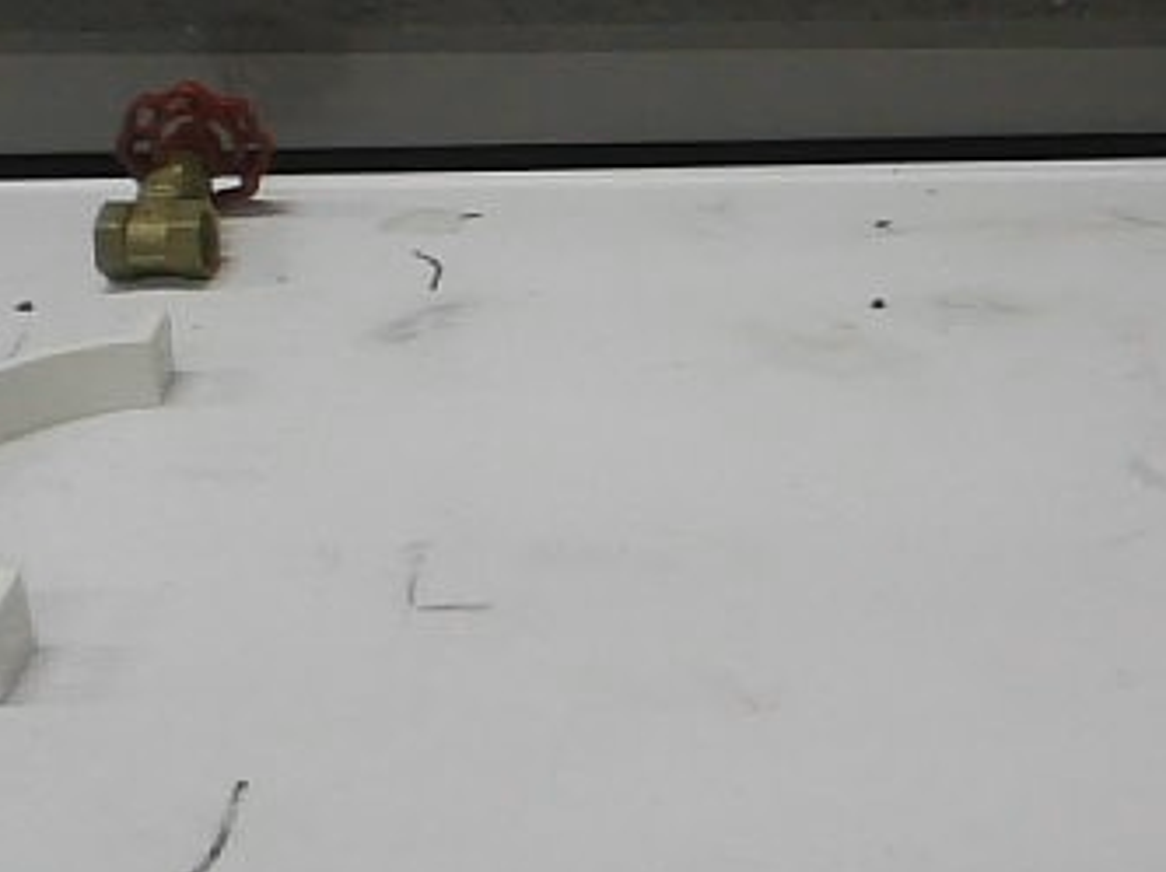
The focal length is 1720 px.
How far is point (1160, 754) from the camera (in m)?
0.355
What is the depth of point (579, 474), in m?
0.459
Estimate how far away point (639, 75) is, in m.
0.656
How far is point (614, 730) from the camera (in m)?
0.364
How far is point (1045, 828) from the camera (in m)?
0.336
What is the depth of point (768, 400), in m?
0.497
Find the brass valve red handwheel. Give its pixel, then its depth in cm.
(190, 145), 60.0 cm
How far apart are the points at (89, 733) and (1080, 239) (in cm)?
35.8
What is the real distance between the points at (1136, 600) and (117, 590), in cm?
24.2
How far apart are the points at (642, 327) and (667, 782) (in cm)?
21.3
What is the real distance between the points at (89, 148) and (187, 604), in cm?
31.8
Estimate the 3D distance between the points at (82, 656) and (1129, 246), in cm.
35.6
